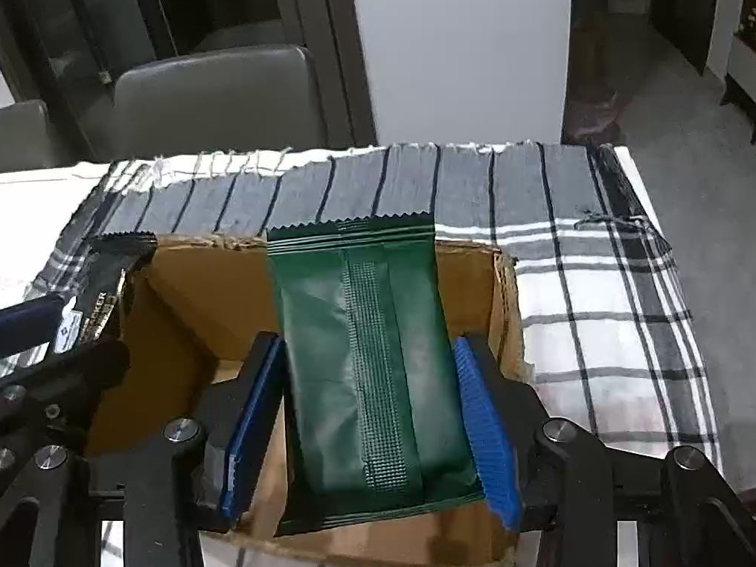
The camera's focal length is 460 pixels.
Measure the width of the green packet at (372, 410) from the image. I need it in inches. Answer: Around 1.6 in across.
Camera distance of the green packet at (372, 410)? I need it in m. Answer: Looks like 0.104 m.
